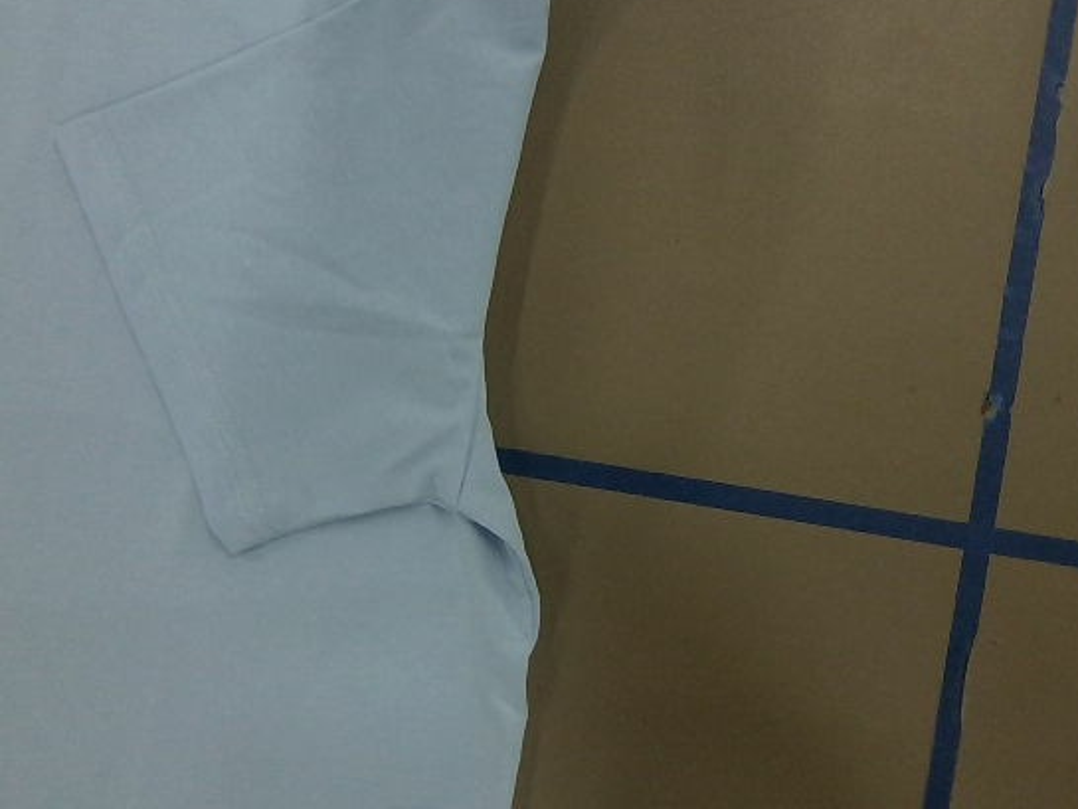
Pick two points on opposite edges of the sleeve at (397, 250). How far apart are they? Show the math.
Real span ≈ 17.5 cm
Opposite edges: (306, 23), (472, 436)
Span in pixels = √((472 − 306)² + (436 − 23)²) = 445 px
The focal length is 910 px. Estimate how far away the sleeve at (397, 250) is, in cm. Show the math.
Depth = focal length × real span ÷ span in pixels = 910 × 17.5 ÷ 445 = 35.8 cm
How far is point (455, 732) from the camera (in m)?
0.348
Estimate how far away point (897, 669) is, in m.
0.347
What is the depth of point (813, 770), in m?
0.346
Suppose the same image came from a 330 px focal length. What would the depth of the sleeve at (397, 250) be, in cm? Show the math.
Depth = focal length × real span ÷ span in pixels = 330 × 17.5 ÷ 445 = 13.0 cm
